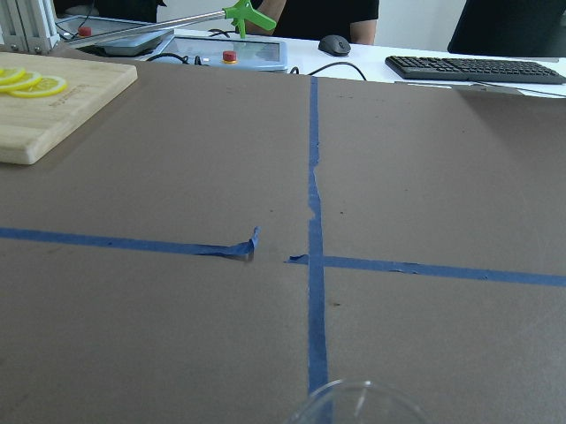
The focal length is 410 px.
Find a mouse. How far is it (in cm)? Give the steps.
Pixel: (332, 44)
Opposite edges: (322, 39), (350, 51)
Apparent size = √((350 - 322)² + (51 - 39)²) = 30 px
Actual size ≈ 8.6 cm
Depth = focal length × actual size / apparent size = 410 × 8.6 / 30 = 117.5 cm
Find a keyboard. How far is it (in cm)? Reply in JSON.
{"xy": [411, 68], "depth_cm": 98.9}
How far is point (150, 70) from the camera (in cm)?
56.6
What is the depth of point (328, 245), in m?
0.288
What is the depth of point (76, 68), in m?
0.498
